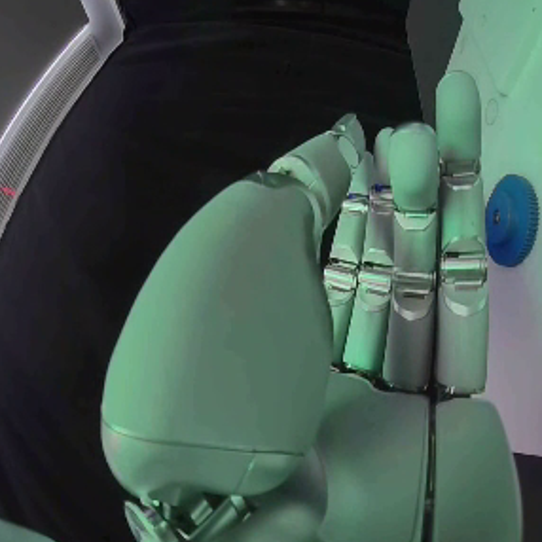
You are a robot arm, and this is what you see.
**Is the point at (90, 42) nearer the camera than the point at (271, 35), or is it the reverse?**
the point at (271, 35)

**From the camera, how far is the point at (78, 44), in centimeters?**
about 103.3 centimeters

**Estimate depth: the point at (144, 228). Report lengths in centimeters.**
about 77.0 centimeters

